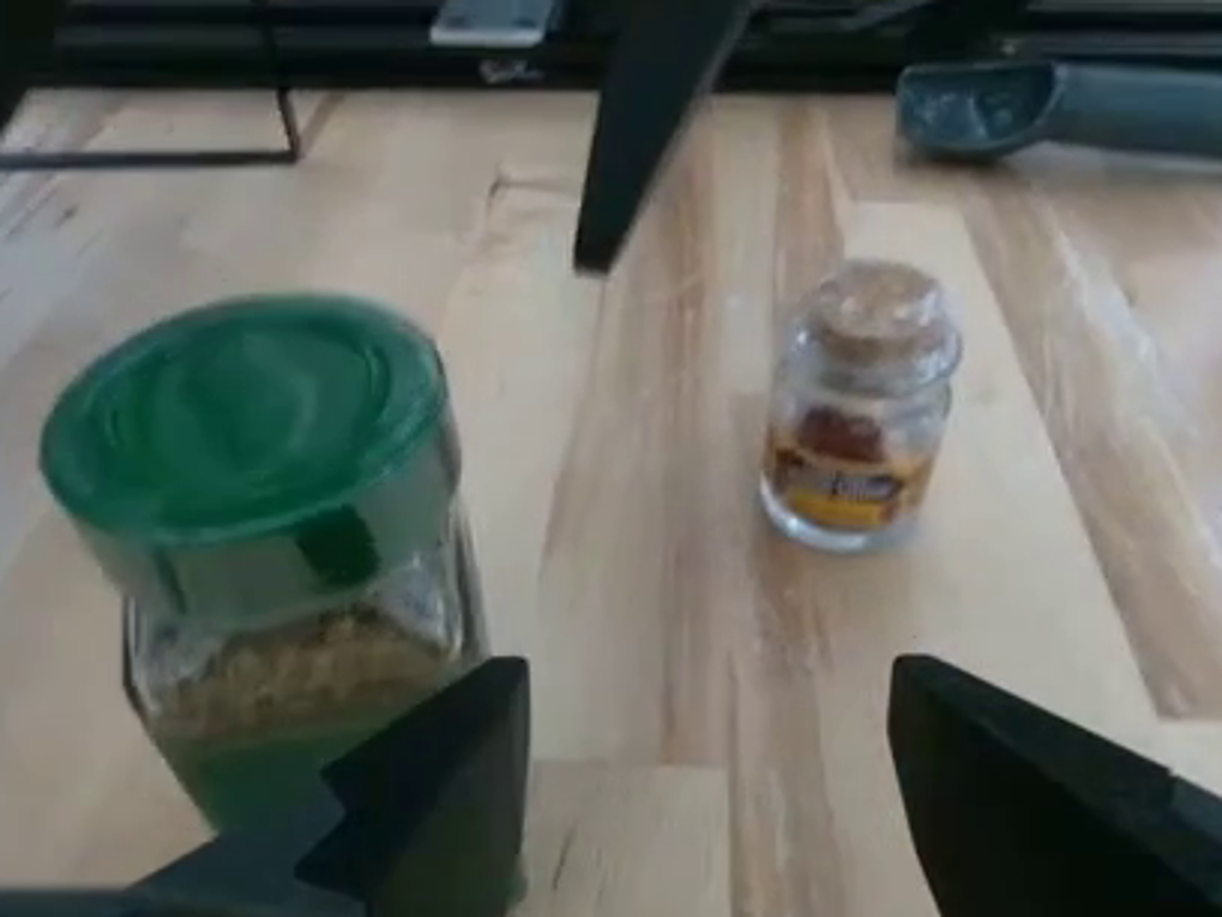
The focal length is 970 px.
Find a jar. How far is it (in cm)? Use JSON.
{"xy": [873, 355], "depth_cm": 20.6}
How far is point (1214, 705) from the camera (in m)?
0.207
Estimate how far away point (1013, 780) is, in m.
0.080
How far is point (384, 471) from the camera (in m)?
0.101
